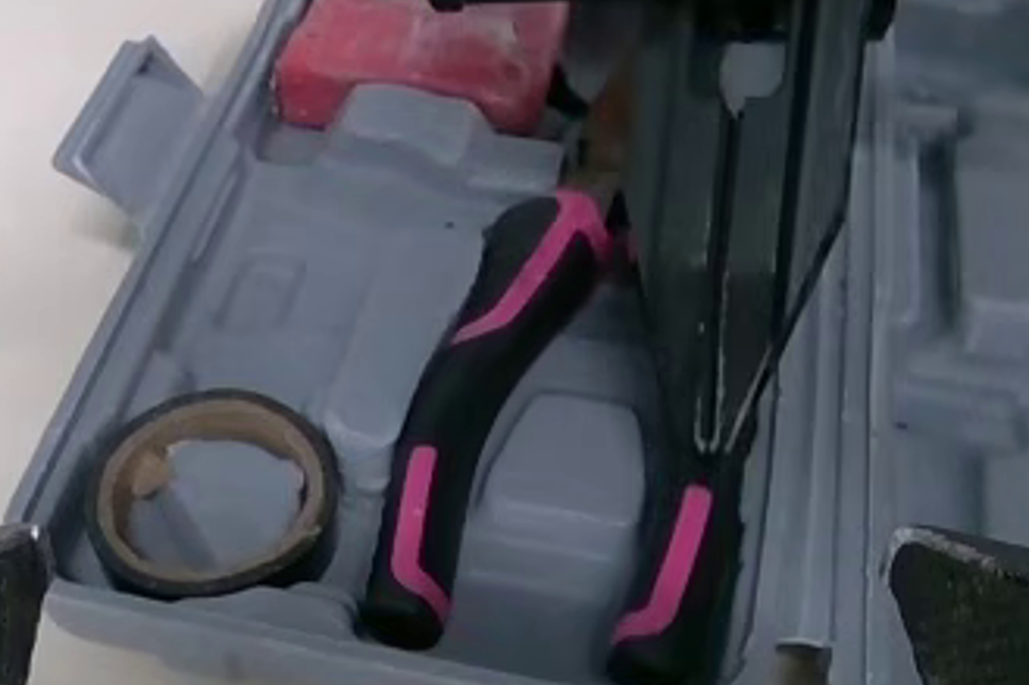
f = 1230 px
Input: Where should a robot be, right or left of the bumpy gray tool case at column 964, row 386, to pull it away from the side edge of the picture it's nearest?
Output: Left
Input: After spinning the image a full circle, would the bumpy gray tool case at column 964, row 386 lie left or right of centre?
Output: Right
